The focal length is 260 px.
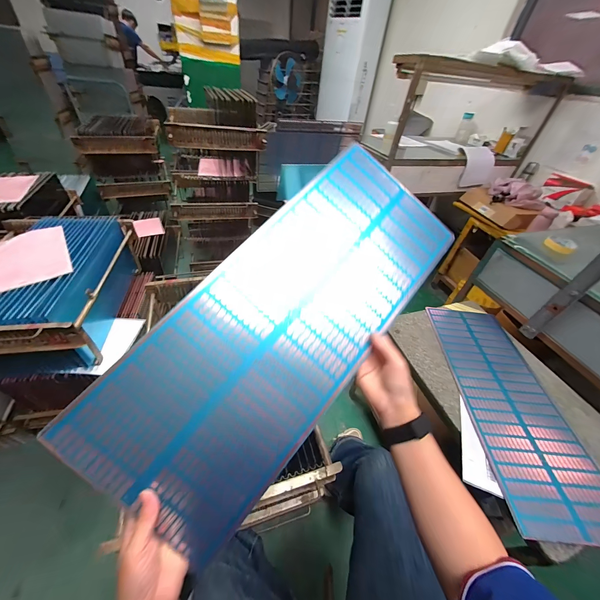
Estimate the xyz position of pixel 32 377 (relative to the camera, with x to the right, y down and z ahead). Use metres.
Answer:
(-0.773, 0.225, 0.739)

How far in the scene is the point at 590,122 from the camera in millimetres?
1239

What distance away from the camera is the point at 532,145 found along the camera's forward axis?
1.472 metres

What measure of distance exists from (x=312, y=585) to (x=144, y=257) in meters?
1.440

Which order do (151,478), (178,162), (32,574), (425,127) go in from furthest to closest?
(425,127) > (178,162) > (32,574) > (151,478)

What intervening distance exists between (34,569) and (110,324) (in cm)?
71.6

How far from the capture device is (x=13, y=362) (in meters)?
0.696

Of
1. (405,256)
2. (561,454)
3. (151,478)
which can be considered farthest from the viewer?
(561,454)

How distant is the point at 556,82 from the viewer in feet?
4.392

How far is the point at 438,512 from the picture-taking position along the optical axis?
313 mm

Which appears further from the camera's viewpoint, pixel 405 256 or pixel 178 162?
pixel 178 162

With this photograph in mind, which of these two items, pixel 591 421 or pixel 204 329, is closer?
pixel 204 329

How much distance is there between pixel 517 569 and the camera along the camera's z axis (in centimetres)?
26.7

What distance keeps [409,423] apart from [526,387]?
673mm

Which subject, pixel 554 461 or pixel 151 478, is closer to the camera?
pixel 151 478

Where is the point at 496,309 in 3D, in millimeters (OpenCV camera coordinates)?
(937, 48, 1221)

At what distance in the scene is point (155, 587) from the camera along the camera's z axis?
10.52 inches

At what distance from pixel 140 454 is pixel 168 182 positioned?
74.19 inches

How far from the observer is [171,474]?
0.314 meters

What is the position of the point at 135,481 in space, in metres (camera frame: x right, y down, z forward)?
(-0.196, 0.217, 0.305)

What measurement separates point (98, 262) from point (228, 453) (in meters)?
0.792

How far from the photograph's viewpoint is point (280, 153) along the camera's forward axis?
4.807 feet

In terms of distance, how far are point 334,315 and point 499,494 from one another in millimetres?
536
